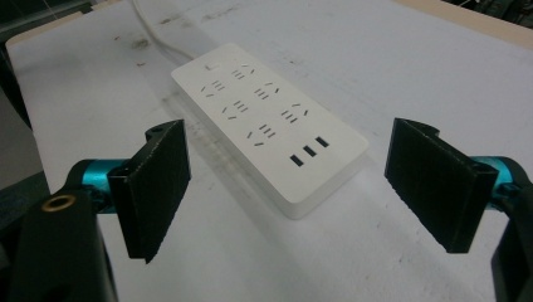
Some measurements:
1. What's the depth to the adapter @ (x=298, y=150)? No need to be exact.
22 cm.
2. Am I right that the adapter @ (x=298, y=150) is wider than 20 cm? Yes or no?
No.
